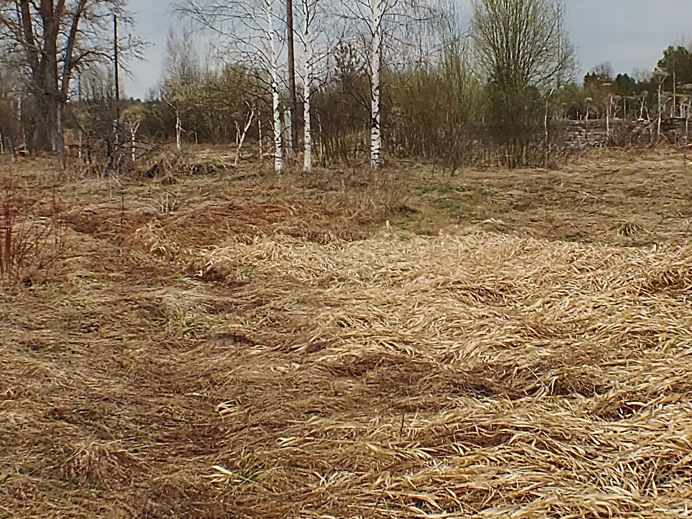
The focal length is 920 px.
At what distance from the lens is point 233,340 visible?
6394 mm

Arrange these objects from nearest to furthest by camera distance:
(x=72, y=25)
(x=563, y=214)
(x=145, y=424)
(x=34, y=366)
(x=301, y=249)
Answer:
(x=145, y=424)
(x=34, y=366)
(x=301, y=249)
(x=563, y=214)
(x=72, y=25)

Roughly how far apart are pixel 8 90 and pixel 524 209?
29.5 m

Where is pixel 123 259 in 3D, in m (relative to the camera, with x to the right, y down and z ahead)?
(-2.16, -0.02, 9.31)

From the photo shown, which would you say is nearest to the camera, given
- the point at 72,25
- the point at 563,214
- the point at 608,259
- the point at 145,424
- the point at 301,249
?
the point at 145,424

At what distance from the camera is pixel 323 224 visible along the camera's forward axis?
10974 mm

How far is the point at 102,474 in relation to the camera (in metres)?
4.09

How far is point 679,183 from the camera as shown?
1502cm

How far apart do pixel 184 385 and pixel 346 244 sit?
4475mm

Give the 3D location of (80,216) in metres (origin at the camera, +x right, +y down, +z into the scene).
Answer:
(-3.48, -0.60, 12.55)

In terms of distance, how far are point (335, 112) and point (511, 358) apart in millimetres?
14650

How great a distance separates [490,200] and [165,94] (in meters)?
23.4

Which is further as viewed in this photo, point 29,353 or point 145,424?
point 29,353

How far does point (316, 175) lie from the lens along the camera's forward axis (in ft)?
56.0

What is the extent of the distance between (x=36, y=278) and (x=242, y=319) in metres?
2.43

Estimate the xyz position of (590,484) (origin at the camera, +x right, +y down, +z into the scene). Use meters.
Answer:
(0.96, 0.87, 3.59)

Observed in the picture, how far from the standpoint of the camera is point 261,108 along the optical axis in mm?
23258

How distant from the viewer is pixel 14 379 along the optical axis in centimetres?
543

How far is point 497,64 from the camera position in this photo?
945 inches

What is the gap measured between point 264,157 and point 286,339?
1573 centimetres

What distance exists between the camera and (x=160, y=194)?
15.5m

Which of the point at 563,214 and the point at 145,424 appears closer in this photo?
the point at 145,424

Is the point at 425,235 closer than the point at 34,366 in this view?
No
